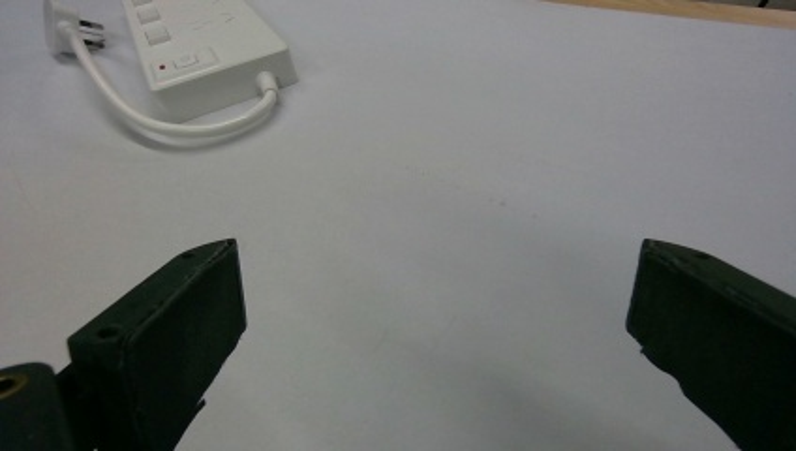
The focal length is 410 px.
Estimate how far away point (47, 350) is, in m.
0.150
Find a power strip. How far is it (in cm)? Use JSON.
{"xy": [209, 46], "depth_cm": 26.4}
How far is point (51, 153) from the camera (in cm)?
23.9
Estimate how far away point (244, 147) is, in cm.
22.9
